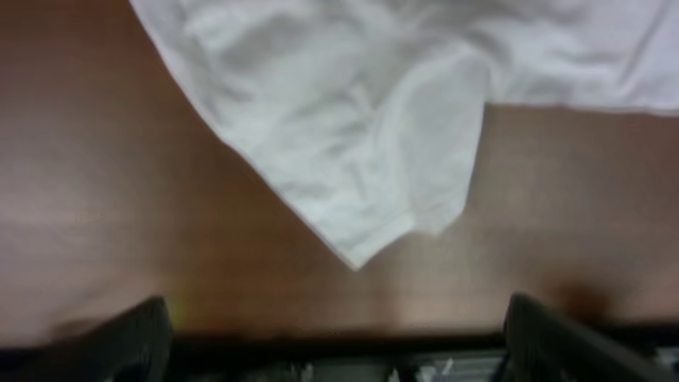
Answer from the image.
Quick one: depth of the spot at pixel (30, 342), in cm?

29.8 centimeters.

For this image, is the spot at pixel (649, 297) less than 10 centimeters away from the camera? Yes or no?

No.

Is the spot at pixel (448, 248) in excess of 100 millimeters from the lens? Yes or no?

Yes.

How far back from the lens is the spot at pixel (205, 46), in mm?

197 millimeters.

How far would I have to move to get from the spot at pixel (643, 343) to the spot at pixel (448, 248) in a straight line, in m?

0.297 meters.

